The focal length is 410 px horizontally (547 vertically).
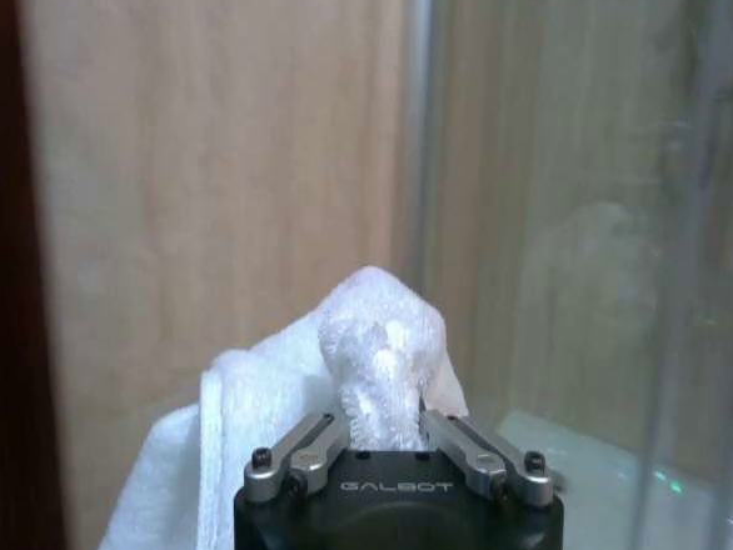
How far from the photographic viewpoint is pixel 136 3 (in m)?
0.324

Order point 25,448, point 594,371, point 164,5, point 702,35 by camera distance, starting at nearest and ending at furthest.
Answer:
point 25,448, point 164,5, point 702,35, point 594,371

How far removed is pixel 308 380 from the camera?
188 millimetres

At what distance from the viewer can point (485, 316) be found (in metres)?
0.644

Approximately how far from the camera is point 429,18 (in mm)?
635

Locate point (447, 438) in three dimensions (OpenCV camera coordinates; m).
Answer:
(0.029, 0.044, 0.146)

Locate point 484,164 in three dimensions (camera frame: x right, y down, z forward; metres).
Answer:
(0.183, -0.129, 0.628)

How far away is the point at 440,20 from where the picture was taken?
0.634 metres

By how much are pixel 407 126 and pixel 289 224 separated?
265 mm

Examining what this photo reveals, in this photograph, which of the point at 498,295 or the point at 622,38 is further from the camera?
the point at 498,295

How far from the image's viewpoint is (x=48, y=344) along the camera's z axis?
29.9 cm

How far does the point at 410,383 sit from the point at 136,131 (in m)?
0.295

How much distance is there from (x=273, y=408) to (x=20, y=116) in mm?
243

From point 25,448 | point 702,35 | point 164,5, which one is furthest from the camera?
point 702,35

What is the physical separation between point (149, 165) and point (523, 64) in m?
0.502

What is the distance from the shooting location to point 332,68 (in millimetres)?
501

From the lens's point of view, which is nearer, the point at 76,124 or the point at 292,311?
the point at 76,124

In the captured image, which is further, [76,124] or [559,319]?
[559,319]

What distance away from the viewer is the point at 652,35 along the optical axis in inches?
19.35

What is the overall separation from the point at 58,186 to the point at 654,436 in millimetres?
682

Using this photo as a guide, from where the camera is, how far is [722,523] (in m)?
0.508

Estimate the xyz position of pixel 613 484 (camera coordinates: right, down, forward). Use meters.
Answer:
(0.339, 0.216, 0.556)

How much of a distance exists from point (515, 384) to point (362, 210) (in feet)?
1.016
